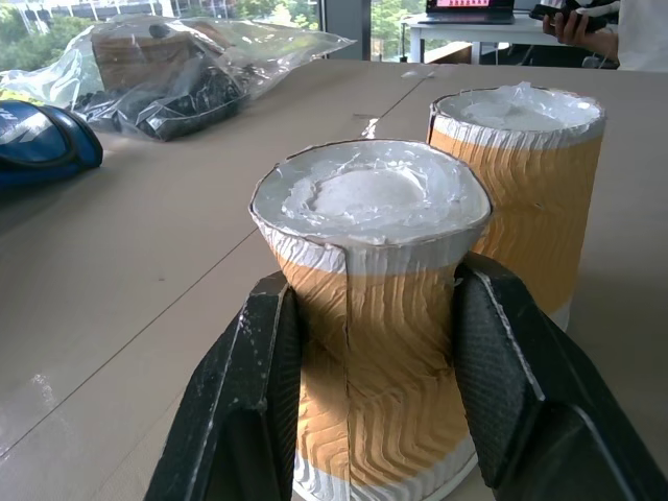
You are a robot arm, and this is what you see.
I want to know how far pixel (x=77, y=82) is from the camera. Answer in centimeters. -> Around 42.5 centimeters.
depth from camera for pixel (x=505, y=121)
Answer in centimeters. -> Around 13.0 centimeters.
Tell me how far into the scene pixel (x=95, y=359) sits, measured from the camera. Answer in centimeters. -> Around 16.6 centimeters.
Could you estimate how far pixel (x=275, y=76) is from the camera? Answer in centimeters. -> Around 47.9 centimeters.
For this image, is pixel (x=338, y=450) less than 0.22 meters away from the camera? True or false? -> True.
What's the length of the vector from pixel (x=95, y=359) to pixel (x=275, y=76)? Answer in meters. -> Around 0.400 meters.
